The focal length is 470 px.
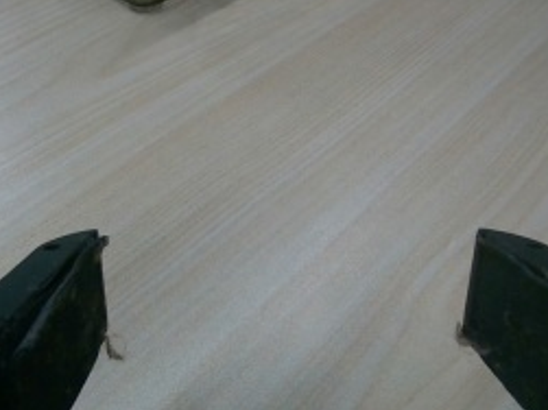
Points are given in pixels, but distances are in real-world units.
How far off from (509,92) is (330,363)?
15.4cm

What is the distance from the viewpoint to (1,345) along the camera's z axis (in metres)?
0.059

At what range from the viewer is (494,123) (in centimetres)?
20.2

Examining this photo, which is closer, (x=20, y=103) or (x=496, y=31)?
(x=20, y=103)

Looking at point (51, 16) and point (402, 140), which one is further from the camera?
point (51, 16)

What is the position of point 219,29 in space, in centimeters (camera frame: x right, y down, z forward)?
(-2.8, -9.0, 24.3)

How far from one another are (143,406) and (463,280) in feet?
0.337

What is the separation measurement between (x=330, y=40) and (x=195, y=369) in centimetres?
17.6

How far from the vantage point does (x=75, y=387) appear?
3.13 inches

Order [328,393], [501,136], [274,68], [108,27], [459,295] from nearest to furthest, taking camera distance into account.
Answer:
[328,393] < [459,295] < [501,136] < [274,68] < [108,27]

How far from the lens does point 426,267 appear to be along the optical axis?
153 millimetres

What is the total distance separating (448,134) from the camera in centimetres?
19.6

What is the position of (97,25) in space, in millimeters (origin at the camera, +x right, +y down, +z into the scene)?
(-93, -94, 244)

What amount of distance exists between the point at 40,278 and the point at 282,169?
118 mm

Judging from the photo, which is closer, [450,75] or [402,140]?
[402,140]

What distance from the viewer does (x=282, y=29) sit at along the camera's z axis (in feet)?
0.803

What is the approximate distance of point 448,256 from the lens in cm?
15.6

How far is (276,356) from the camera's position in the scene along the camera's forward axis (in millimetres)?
131

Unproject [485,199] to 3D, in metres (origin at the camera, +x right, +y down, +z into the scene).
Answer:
(0.076, -0.002, 0.173)

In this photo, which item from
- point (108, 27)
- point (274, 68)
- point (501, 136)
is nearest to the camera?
point (501, 136)

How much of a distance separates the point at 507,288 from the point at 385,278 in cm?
6.5

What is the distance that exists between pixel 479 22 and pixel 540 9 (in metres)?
0.040

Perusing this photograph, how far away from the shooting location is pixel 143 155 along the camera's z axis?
0.182 metres
